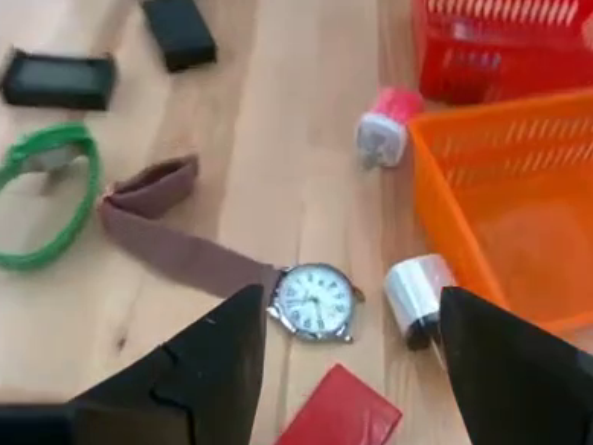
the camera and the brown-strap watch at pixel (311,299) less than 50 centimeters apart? Yes.
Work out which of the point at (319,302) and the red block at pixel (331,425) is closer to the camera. The red block at pixel (331,425).
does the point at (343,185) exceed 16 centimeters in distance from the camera Yes.
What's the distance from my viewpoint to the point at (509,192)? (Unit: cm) 28.5 centimeters.
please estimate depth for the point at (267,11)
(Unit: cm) 36.5 centimeters.
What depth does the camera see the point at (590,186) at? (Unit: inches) 11.4 inches.
